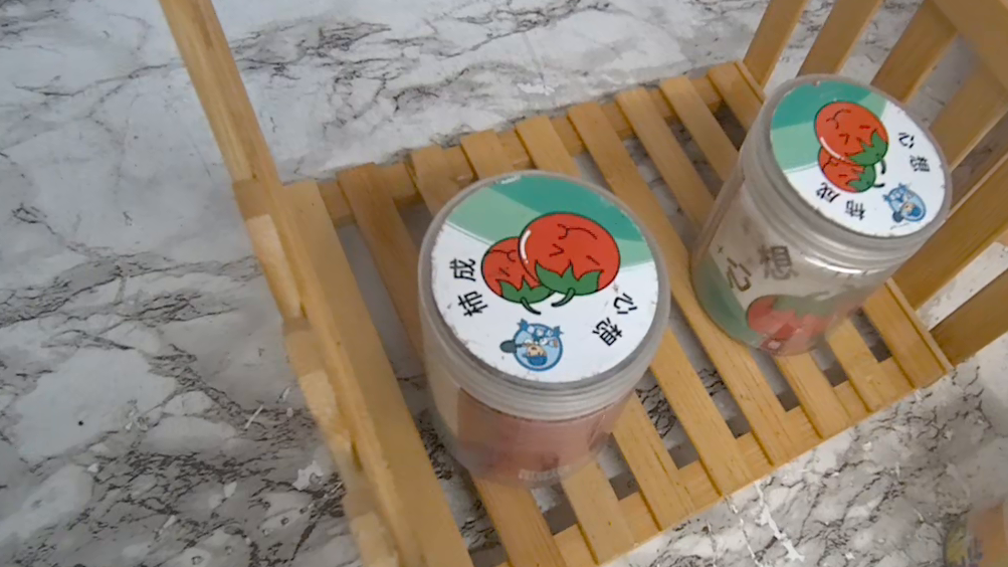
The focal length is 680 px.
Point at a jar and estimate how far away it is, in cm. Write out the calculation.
Position in the image: (545, 278)
Endpoints: (423, 338), (667, 317)
Apparent size = √((667 - 423)² + (338 - 317)²) = 245 px
Real size ≈ 7.8 cm
Distance from the camera = focal length · real size / apparent size = 680 · 7.8 / 245 = 21.6 cm
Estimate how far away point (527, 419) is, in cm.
21.3
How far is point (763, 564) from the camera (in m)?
0.310
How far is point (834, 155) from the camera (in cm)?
26.6
